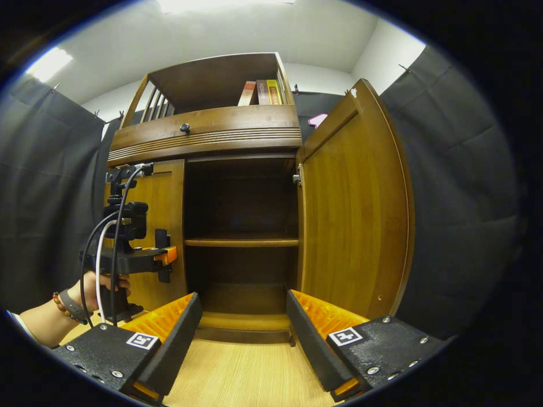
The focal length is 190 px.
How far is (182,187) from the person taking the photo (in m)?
0.43

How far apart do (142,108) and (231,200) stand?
131.7 cm

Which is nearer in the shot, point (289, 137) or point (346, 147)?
point (346, 147)

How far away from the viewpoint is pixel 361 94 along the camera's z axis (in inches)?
6.36

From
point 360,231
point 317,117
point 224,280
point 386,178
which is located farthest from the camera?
point 317,117

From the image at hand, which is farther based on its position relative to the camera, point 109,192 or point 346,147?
point 109,192

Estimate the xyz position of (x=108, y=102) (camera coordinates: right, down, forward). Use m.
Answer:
(-1.765, -1.377, 1.161)

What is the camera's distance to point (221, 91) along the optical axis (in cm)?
80.9

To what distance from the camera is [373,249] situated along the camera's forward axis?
177 mm

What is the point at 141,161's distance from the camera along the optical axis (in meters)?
0.42

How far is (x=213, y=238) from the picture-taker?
48.6 cm

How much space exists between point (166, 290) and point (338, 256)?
448 mm

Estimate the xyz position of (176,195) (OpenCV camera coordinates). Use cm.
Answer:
(-24.1, -2.6, 42.6)

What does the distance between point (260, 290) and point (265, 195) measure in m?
0.49

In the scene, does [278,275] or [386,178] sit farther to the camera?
[278,275]

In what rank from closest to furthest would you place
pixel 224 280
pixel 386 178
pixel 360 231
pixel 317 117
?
pixel 386 178, pixel 360 231, pixel 224 280, pixel 317 117

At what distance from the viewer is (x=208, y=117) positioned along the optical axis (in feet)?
1.46

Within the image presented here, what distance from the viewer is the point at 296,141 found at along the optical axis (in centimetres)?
42.7

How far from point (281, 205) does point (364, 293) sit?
663 mm

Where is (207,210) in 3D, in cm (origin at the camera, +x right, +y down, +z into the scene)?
(-28.9, 3.7, 80.2)

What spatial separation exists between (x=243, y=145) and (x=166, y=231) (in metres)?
0.30

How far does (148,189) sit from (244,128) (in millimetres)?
321

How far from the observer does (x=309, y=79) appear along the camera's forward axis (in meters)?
1.19
